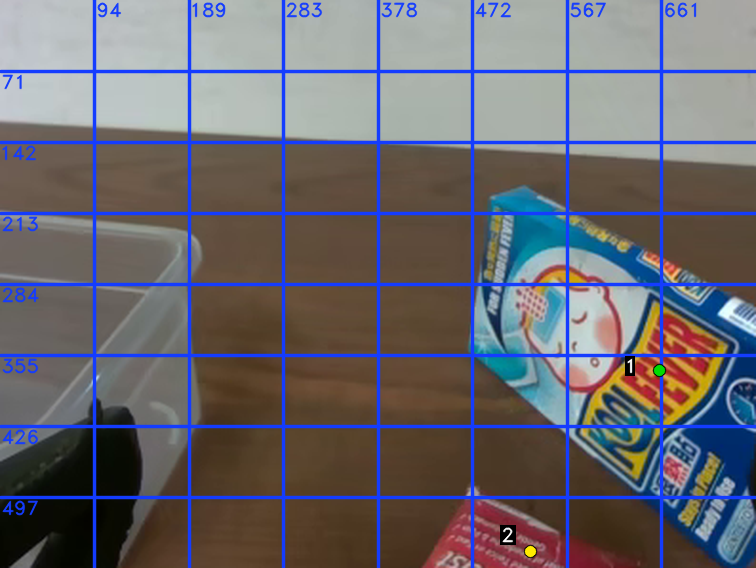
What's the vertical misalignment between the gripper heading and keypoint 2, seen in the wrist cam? down by 12.0 cm
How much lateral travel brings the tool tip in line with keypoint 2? right by 3.0 cm
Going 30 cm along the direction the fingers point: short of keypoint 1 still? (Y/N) N
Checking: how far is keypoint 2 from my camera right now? roughly 21.6 cm
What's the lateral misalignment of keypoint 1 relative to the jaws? right by 9.0 cm
